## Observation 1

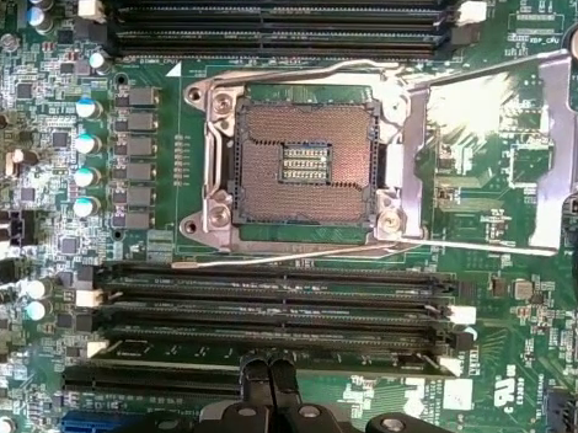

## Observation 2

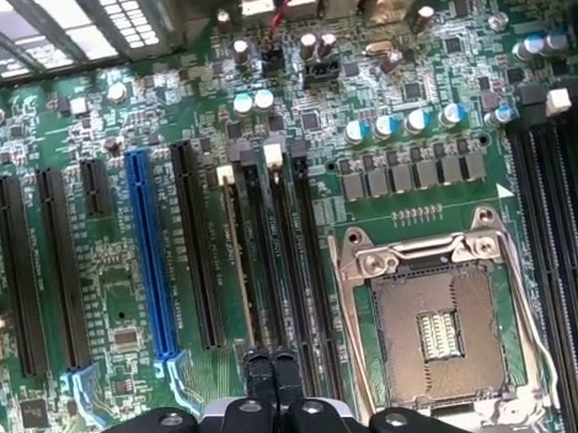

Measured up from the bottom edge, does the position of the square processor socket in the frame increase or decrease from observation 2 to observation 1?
Increase
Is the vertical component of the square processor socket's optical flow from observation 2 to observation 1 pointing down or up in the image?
Up
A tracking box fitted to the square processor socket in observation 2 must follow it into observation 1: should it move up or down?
Up
